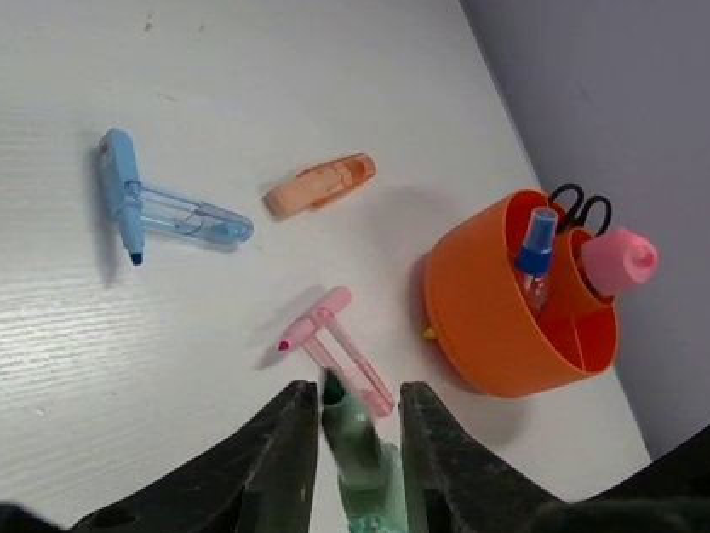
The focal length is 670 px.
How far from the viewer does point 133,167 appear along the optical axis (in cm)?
35.5

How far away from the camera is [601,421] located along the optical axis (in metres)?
0.642

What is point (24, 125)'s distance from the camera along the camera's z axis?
34.5 centimetres

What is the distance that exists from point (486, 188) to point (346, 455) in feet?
1.793

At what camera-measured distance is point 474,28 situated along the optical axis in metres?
0.835

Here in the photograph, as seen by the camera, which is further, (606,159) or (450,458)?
(606,159)

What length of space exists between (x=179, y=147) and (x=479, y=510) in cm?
37.1

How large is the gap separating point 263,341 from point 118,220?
4.16 inches

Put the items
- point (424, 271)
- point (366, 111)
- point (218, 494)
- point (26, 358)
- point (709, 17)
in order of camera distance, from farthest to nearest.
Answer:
1. point (709, 17)
2. point (366, 111)
3. point (424, 271)
4. point (26, 358)
5. point (218, 494)

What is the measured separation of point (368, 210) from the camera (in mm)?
514

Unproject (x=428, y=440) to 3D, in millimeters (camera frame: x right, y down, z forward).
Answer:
(11, 27, 102)

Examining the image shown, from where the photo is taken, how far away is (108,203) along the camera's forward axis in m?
0.358

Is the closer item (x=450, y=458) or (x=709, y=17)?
(x=450, y=458)

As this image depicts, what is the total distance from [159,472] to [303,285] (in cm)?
16.0

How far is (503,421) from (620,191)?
1.172 feet

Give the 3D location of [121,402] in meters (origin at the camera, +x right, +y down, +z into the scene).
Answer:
(-0.111, 0.065, 0.317)

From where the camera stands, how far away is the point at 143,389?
32.9cm

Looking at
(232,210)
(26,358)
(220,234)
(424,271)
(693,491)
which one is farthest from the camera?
(424,271)

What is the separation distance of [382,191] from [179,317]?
0.229 metres

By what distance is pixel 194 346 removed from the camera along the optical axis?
35.9cm

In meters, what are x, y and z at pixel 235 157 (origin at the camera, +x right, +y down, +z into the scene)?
(-0.076, -0.069, 0.439)

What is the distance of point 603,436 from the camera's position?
63.2 centimetres

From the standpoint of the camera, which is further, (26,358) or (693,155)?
(693,155)
